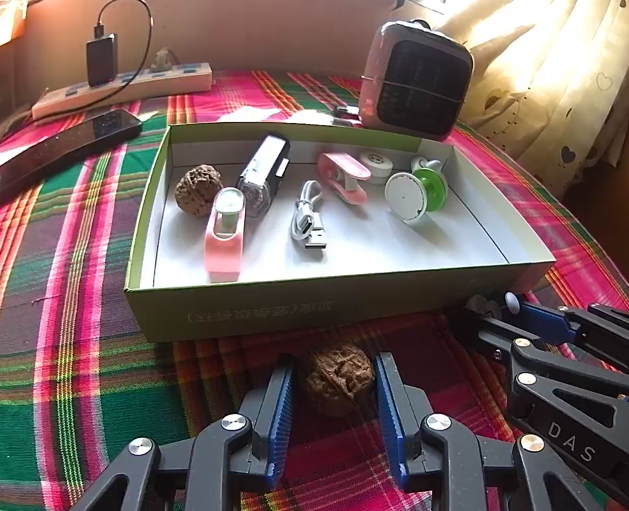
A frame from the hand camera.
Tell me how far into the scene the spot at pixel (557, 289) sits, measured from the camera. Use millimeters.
201 mm
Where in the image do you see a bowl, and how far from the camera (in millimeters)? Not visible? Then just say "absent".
absent
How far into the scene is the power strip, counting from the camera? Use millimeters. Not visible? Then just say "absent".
308 mm
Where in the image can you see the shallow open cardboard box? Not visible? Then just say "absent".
(283, 308)
